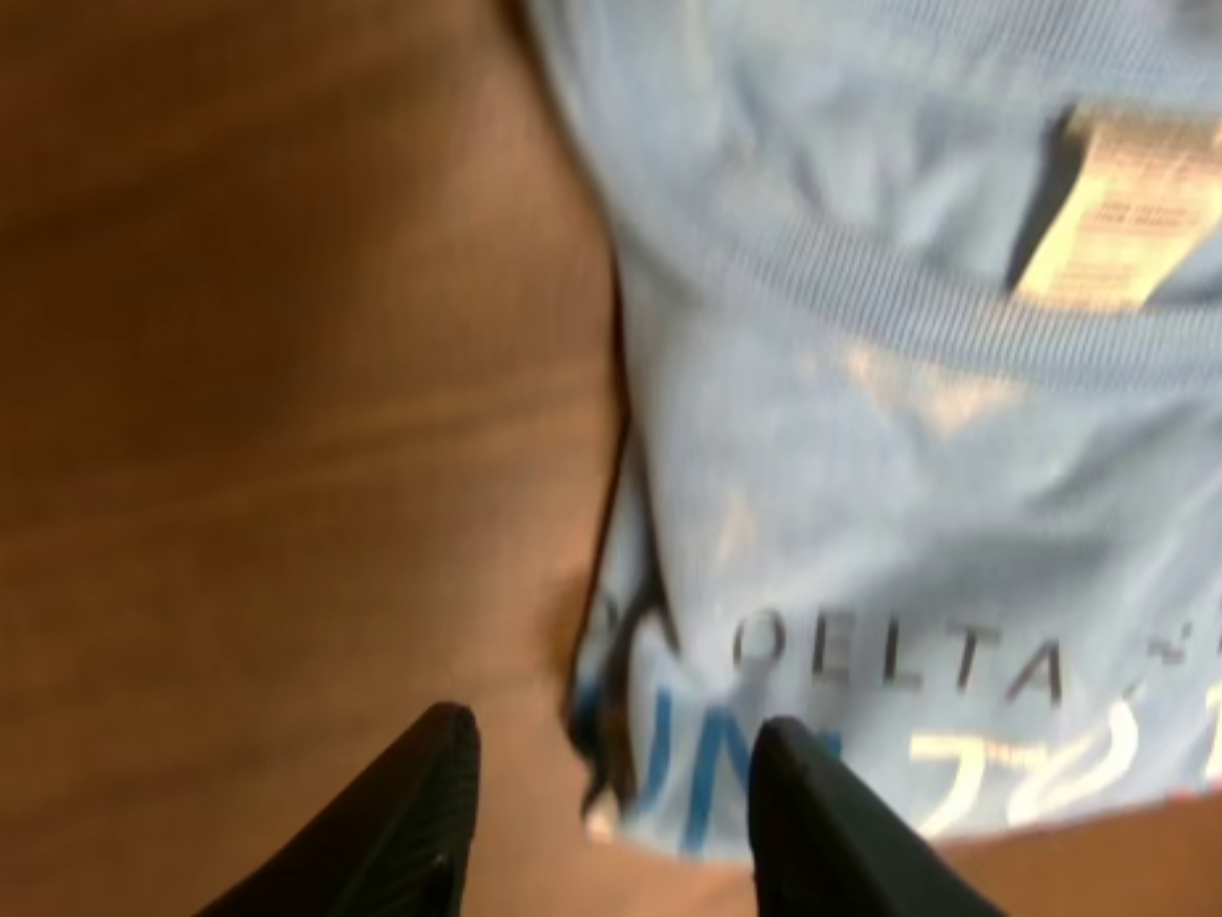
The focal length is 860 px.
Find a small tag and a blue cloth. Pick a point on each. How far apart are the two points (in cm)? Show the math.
Small tag: at (1162, 172), depth ≈ 14.0 cm
Blue cloth: at (999, 518), depth ≈ 18.0 cm
Gap across the image ≈ 6.2 cm
Depth gap = 18.0 - 14.0 = 4.0 cm
Straight-line distance = √(gap across the image² + depth gap²) = √(6.2² + 4.0²) = 7.4 cm
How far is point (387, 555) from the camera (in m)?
0.19
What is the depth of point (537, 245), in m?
0.17
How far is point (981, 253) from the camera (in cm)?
15.5
